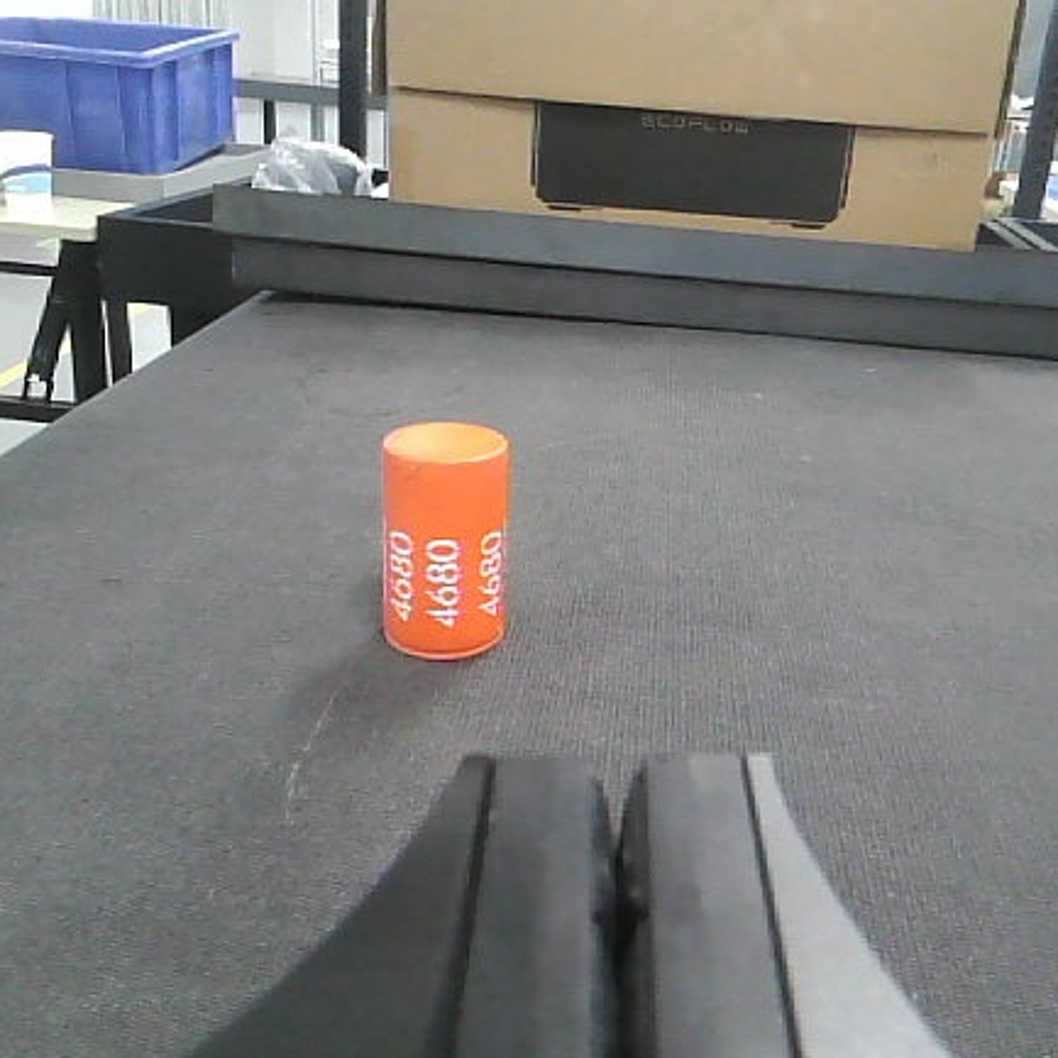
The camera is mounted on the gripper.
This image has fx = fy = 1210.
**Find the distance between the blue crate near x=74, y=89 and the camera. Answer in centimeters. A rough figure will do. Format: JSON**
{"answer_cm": 152}

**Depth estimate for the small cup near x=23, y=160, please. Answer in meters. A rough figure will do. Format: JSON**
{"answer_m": 1.45}

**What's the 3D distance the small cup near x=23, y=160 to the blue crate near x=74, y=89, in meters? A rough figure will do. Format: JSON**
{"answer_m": 0.13}

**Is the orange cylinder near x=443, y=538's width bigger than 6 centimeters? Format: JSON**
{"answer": false}

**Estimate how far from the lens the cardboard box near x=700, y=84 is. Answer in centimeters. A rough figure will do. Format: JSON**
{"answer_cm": 91}

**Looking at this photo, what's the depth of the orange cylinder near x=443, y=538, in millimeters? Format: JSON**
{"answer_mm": 432}

